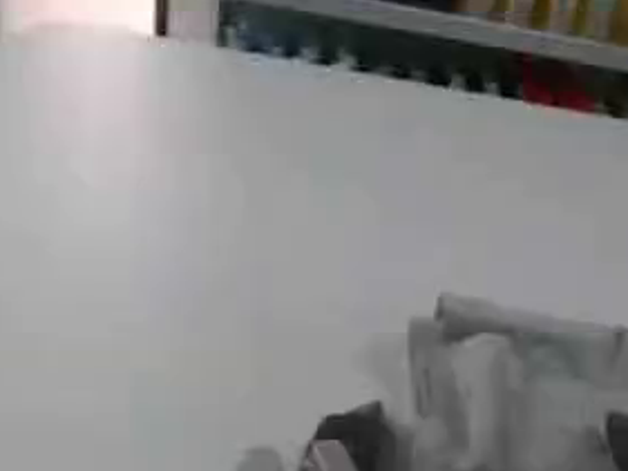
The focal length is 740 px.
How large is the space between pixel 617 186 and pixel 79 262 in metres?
0.315

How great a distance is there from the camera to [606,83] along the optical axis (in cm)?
146.4

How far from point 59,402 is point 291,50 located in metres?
1.298

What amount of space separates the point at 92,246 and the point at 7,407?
97 mm

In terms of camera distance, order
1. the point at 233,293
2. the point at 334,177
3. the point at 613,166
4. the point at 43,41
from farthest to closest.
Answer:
the point at 43,41 → the point at 613,166 → the point at 334,177 → the point at 233,293

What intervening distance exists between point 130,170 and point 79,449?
193 millimetres

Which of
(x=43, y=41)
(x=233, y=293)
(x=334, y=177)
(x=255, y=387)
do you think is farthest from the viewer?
(x=43, y=41)

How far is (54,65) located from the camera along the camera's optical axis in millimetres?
514

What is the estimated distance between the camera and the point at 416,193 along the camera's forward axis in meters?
0.400

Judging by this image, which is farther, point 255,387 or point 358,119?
point 358,119

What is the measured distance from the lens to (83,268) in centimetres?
30.0

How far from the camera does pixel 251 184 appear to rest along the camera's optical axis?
15.16 inches

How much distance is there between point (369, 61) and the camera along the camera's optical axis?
1507mm

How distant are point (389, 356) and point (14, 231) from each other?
0.161 m

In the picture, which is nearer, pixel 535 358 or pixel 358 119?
pixel 535 358

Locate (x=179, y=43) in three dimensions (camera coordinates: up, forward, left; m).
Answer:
(0.147, 0.597, 0.099)

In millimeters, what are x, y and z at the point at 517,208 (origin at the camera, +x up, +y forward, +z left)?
(15, 397, -113)

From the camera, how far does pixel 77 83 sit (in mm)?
489

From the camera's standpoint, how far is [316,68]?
585mm

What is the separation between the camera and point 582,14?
1.250 metres

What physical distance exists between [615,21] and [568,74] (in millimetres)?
204

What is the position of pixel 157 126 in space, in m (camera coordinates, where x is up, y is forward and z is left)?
(0.061, 0.441, 0.085)

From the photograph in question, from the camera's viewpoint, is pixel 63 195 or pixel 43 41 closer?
pixel 63 195
